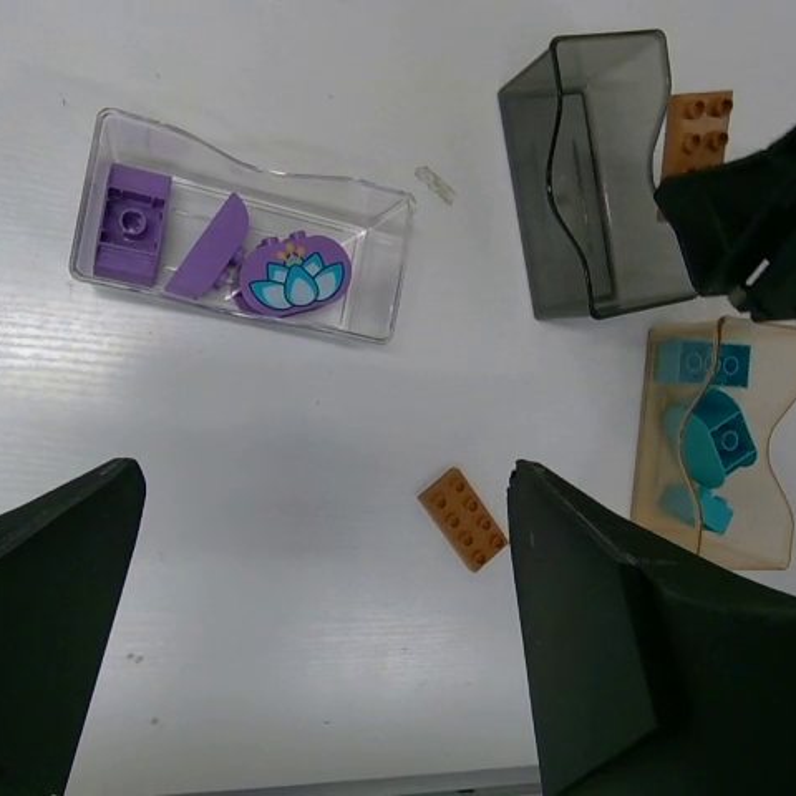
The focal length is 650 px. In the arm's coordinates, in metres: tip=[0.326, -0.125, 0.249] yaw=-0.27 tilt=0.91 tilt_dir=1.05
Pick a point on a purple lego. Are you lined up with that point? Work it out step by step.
Purple lego: at (138, 194)
Where the gripper would land if lowered straight down: (197, 428)
Gap right in the image ≈ -0.034 m
Gap up in the image ≈ 0.124 m
Image right, in the arm's axes = (cos(yaw), sin(yaw)) = (cos(-0.27), sin(-0.27)) = (0.964, -0.267)
Image up, in the arm's axes = (-sin(yaw), cos(yaw)) = (0.267, 0.964)
Move = gap right * image right + gap up * image up = -0.034 * (0.964, -0.267) + 0.124 * (0.267, 0.964) = (0.000, 0.129) m
New position = tip + move = (0.326, -0.125) + (0.000, 0.129) = (0.326, 0.004) m
Length of the move = sqrt(0.000^2 + 0.129^2) = 0.129 m
Lined up (within 0.02 m)? 0.129 >= 0.02, so no
